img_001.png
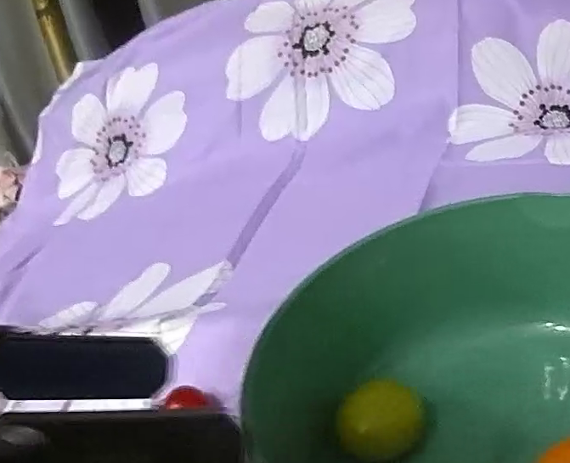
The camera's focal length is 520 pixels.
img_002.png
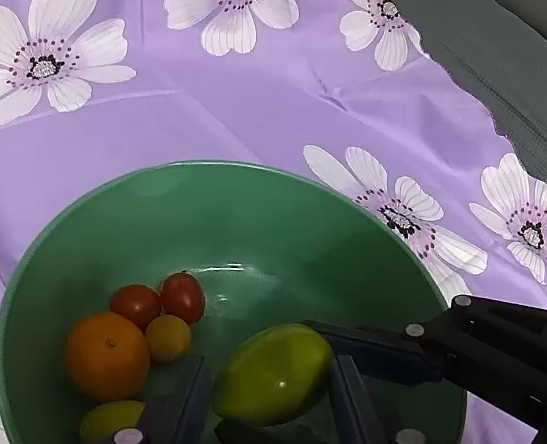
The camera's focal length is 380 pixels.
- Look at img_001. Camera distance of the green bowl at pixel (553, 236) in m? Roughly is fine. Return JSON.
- {"value_m": 0.23}
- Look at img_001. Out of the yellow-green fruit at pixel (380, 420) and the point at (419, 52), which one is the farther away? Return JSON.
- {"value": "point at (419, 52)"}
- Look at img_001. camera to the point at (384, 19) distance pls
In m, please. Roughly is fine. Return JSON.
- {"value_m": 0.59}
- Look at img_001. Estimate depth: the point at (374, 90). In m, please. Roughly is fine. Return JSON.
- {"value_m": 0.60}
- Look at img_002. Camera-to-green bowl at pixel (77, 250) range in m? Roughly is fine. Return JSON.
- {"value_m": 0.16}
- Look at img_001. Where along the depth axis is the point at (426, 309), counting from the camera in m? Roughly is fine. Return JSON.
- {"value_m": 0.25}
